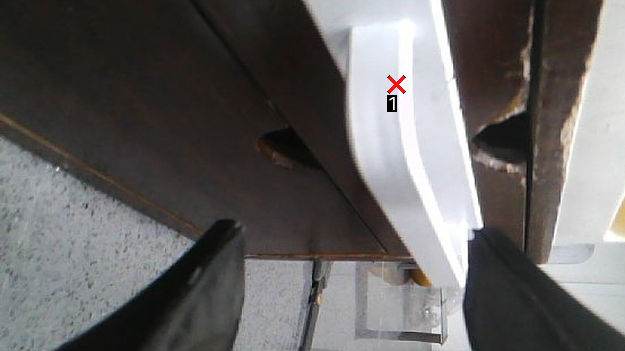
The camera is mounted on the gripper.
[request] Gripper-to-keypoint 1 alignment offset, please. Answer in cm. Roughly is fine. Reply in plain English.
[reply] 1 centimeter right and 3 centimeters up in the tool frame.
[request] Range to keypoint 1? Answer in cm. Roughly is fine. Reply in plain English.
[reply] Looks like 12 centimeters.
